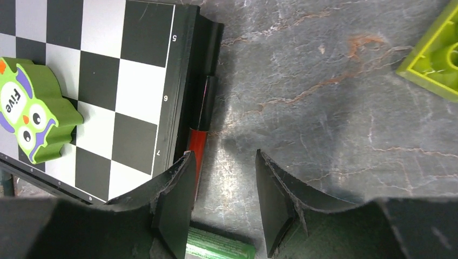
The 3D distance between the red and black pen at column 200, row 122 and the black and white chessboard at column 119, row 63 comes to 2.5 inches.
